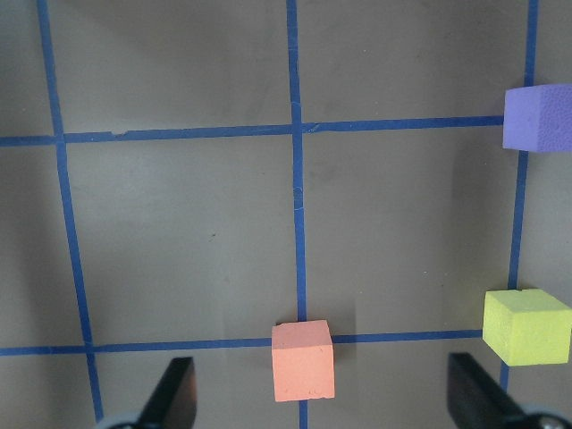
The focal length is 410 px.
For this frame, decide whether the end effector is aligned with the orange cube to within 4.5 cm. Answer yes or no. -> no
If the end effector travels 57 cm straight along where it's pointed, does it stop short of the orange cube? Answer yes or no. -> no
